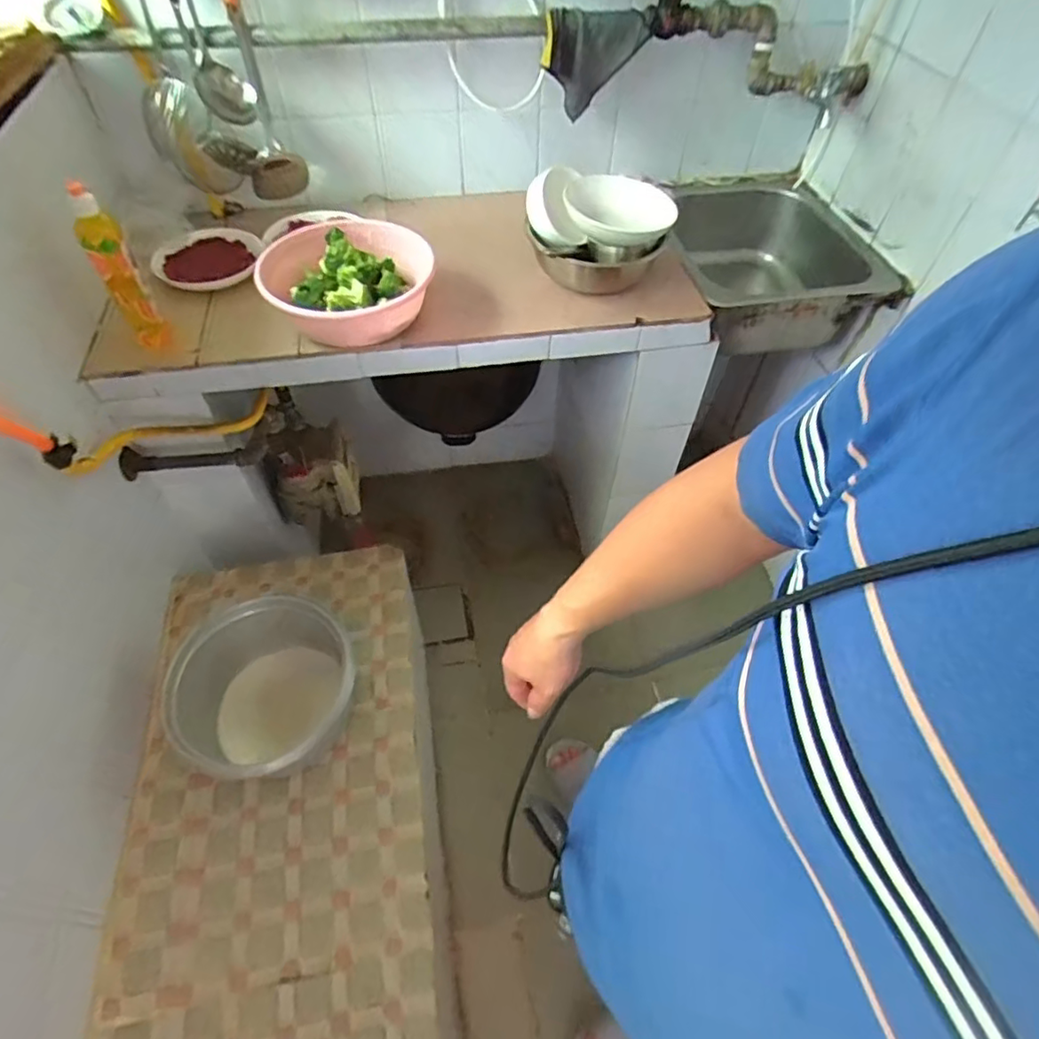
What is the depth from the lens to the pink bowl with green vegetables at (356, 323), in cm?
88.8
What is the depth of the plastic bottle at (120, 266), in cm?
78.1
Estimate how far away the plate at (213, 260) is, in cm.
96.0
